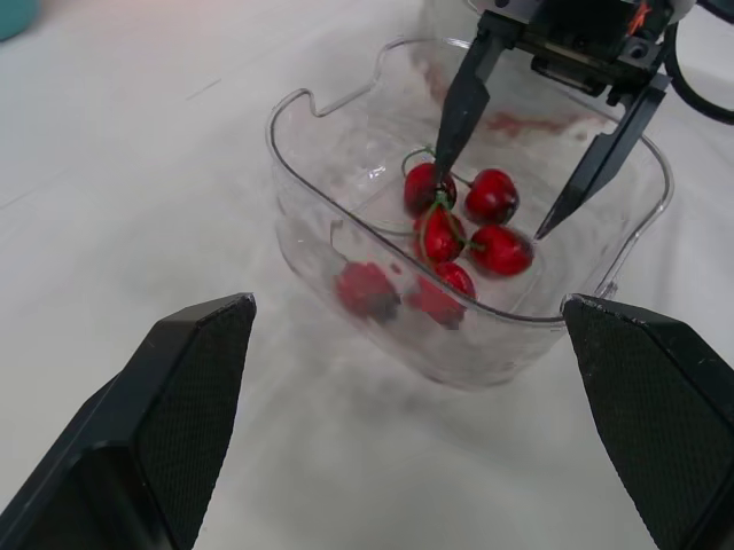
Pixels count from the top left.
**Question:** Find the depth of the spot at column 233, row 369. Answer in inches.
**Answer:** The distance from the camera to the spot at column 233, row 369 is 3.5 inches.

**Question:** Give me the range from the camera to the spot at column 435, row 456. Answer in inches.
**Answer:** From the viewpoint of this photo, the spot at column 435, row 456 is 7.5 inches away.

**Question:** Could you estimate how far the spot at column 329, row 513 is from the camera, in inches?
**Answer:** In this image, the depth of the spot at column 329, row 513 is roughly 6.7 inches.

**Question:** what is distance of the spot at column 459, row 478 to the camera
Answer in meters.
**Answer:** In camera coordinates, the spot at column 459, row 478 has a depth of 0.185 meters.

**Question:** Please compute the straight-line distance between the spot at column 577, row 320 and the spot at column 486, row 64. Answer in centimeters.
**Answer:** From the spot at column 577, row 320 to the spot at column 486, row 64 it is 13.1 centimeters.

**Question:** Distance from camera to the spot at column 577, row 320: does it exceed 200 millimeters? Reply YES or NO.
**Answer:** NO.

